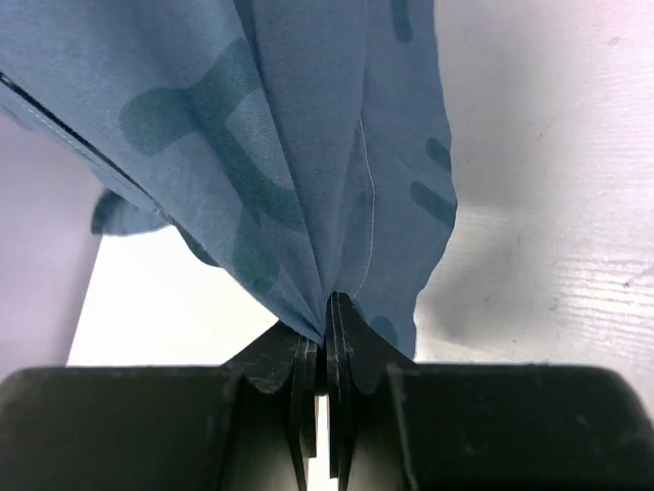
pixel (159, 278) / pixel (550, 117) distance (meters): 0.457
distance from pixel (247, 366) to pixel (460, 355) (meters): 0.197
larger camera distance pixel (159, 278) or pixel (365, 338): pixel (159, 278)
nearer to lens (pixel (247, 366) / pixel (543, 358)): pixel (247, 366)
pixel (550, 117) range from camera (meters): 0.239
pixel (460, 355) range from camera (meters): 0.243
